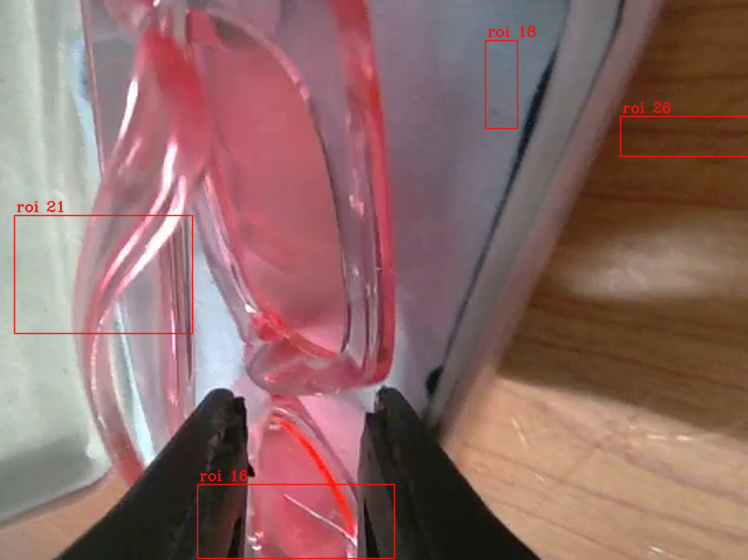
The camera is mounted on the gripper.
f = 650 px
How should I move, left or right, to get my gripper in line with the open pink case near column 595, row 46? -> right
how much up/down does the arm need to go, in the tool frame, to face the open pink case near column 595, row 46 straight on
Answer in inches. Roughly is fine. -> 2 inches up
